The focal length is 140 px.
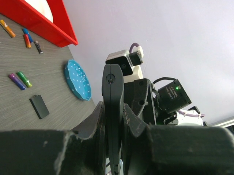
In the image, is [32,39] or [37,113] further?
[32,39]

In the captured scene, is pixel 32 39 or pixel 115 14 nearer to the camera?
pixel 32 39

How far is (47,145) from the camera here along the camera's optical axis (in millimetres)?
32

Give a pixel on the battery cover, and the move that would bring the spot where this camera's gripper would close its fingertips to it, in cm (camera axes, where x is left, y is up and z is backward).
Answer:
(39, 106), offset (19.1, -2.8, -20.6)

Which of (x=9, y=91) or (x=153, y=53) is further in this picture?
(x=153, y=53)

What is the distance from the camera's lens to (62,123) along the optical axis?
0.423 m

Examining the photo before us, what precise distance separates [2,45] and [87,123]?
361mm

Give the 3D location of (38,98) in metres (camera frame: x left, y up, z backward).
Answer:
(0.201, -0.026, -0.363)

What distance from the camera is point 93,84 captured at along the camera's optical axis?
79.3 cm

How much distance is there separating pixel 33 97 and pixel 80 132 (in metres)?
0.334

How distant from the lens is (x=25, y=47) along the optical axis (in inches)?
15.69

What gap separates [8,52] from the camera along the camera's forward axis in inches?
13.11

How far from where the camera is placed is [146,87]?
21.5 cm

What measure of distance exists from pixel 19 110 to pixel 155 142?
344 mm

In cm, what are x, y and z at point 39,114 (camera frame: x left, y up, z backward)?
(18.9, -6.4, -34.6)

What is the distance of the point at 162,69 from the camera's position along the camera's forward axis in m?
0.763

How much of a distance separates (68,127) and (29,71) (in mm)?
198

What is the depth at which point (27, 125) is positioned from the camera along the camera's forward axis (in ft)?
1.001
